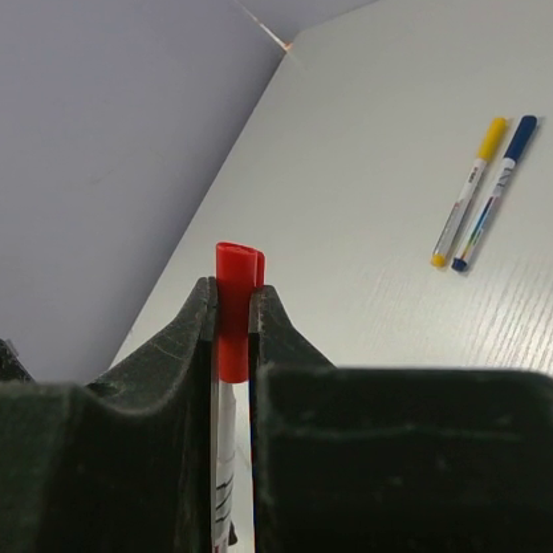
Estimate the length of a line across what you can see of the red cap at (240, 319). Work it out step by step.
True span ≈ 3.8 cm
Opposite edges: (240, 245), (240, 382)
Span in pixels = 382 - 245 = 137 px
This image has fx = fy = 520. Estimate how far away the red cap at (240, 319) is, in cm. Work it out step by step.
Distance from the camera = focal length · true span / span in pixels = 520 · 3.8 / 137 = 14.4 cm
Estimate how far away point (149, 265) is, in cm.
82.9
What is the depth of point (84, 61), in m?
0.76
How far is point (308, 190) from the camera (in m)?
0.61
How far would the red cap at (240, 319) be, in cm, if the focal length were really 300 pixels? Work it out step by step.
Distance from the camera = focal length · true span / span in pixels = 300 · 3.8 / 137 = 8.3 cm
